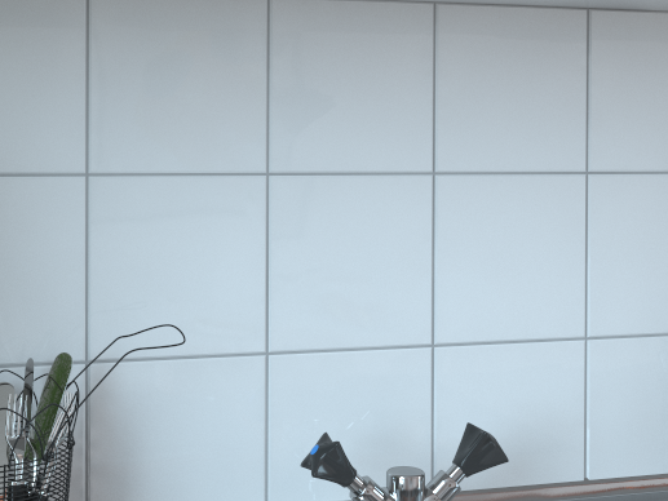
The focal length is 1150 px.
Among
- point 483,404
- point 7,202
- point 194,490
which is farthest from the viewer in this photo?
point 483,404

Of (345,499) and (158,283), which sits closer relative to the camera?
(158,283)

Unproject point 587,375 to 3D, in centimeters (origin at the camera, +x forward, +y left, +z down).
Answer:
(133, -28, 14)

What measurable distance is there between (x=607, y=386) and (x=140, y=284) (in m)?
0.55

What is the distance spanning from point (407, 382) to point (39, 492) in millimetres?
422

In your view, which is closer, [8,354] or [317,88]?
[8,354]

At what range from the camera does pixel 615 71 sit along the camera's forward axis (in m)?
1.31

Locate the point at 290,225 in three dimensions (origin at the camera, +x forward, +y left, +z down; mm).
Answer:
(1195, 46, -26)

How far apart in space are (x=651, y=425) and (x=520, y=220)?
0.29m

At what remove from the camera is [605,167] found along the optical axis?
1313 millimetres

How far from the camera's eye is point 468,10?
4.07 feet

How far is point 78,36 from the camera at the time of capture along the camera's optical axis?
43.5 inches

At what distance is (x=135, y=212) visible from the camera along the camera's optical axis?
3.74 ft

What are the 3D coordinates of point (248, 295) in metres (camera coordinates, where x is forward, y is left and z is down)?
(1.19, 0.09, 0.05)

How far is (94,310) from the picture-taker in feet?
3.73

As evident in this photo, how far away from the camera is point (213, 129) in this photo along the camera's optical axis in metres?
1.16

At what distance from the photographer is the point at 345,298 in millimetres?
1223

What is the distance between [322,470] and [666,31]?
25.4 inches

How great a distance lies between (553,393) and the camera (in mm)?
1314

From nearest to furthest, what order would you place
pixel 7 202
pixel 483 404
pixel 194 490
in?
pixel 7 202 → pixel 194 490 → pixel 483 404

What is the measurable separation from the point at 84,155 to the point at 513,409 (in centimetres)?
55

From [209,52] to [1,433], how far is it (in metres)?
0.42

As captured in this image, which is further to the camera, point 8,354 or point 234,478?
point 234,478
